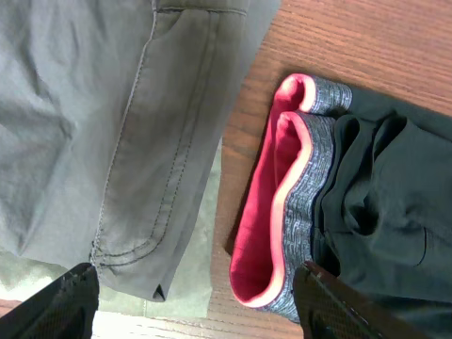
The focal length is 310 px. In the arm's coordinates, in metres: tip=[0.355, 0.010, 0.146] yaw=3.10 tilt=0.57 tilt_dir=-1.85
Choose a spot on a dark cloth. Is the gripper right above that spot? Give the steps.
Dark cloth: pixel (411, 243)
Spot straight below the gripper: (171, 239)
Gap right in the picture: about 0.192 m
Gap up in the picture: about -0.007 m
Picture right, in the arm's axes = (cos(yaw), sin(yaw)) = (cos(3.10), sin(3.10)) = (-0.999, 0.042)
Picture up, in the arm's axes = (-sin(yaw), cos(yaw)) = (-0.042, -0.999)
Move = gap right * picture right + gap up * picture up = 0.192 * (-0.999, 0.042) + (-0.007) * (-0.042, -0.999) = (-0.192, 0.015) m
Target = tip + move = (0.355, 0.010) + (-0.192, 0.015) = (0.163, 0.025) m
Length of the move = sqrt((-0.192)^2 + 0.015^2) = 0.193 m
Lined up (within 0.02 m)? 0.193 >= 0.02, so no
